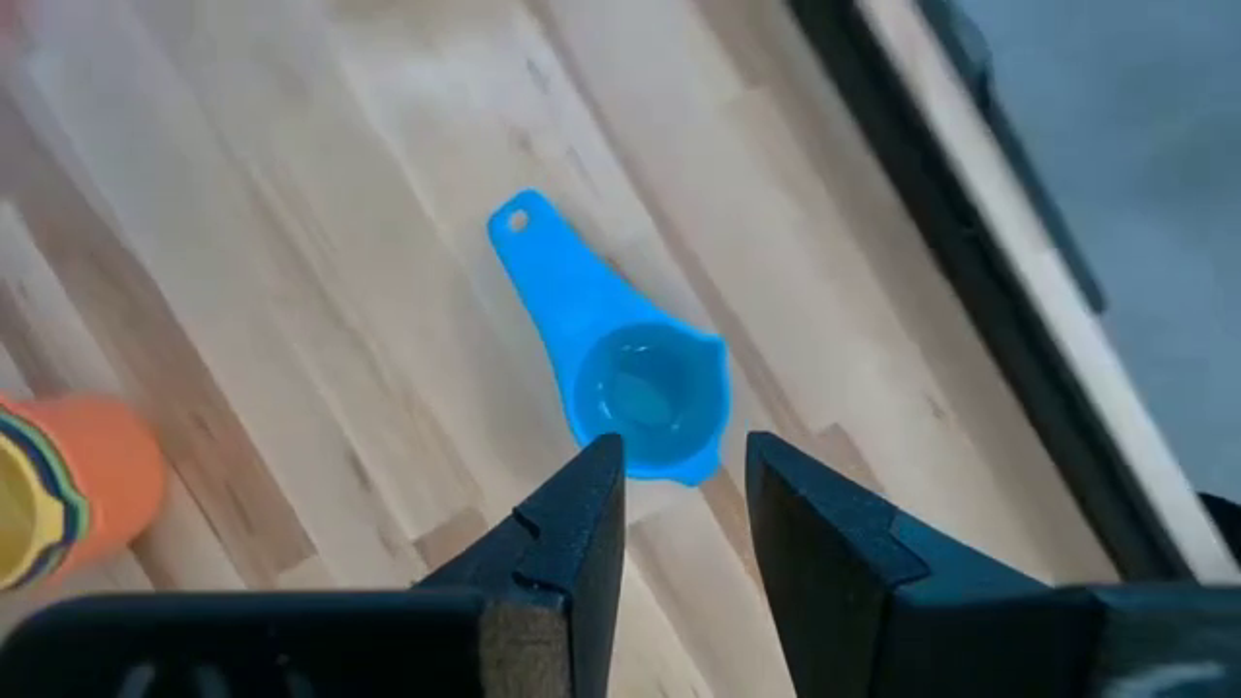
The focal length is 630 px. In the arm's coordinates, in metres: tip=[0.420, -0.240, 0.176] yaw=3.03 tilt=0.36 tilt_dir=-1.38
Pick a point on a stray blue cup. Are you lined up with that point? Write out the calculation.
Stray blue cup: at (640, 367)
Going straight down, the gripper lands at: (699, 390)
Offset right in the image ≈ -0.024 m
Offset up in the image ≈ 0.008 m
Image right, in the arm's axes = (cos(yaw), sin(yaw)) = (cos(3.03), sin(3.03)) = (-0.994, 0.111)
Image up, in the arm's axes = (-sin(yaw), cos(yaw)) = (-0.111, -0.994)
Move = offset right · image right + offset up · image up = -0.024 · (-0.994, 0.111) + 0.008 · (-0.111, -0.994) = (0.023, -0.011) m
Target = tip + move = (0.420, -0.240) + (0.023, -0.011) = (0.443, -0.251) m
Length of the move = √(0.023² + (-0.011)²) = 0.025 m
Lined up (within 0.02 m)? 0.025 ≥ 0.02, so no
